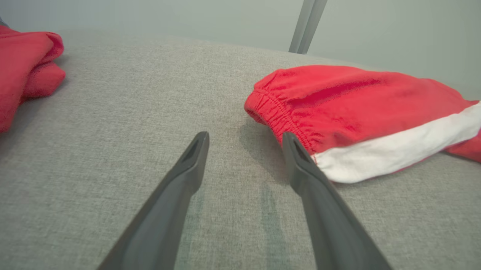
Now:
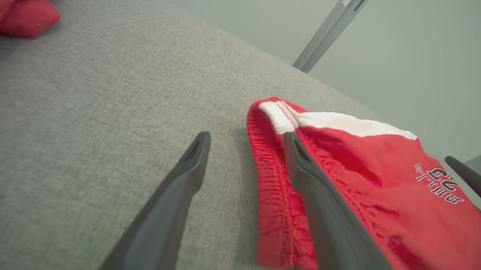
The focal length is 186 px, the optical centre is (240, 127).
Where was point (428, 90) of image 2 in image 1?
[442, 27]
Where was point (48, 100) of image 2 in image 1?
[69, 135]
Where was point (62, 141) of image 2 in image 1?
[82, 160]
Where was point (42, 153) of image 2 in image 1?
[70, 171]
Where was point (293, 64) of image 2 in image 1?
[289, 48]
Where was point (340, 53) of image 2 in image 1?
[332, 21]
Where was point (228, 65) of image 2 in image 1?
[208, 68]
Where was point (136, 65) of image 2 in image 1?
[129, 92]
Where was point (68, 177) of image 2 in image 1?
[90, 183]
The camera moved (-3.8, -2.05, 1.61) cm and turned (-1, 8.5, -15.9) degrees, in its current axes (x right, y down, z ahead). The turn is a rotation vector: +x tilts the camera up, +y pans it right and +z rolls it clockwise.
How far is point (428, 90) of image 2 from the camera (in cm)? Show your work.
In image 1: (442, 27)
Lens distortion: too large to triangulate
Depth by eye ≈ 63.0 cm
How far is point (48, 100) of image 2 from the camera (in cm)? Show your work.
In image 1: (69, 135)
Lens distortion: too large to triangulate
Depth by eye ≈ 10.5 cm
